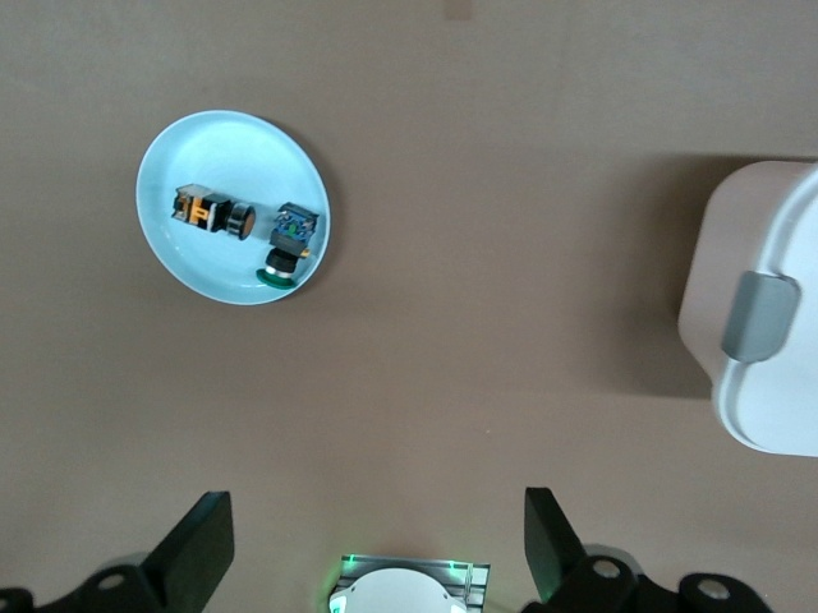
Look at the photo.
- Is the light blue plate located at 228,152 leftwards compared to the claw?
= Yep.
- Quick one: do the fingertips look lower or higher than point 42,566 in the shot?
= Higher.
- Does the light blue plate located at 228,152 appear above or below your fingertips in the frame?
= Above.
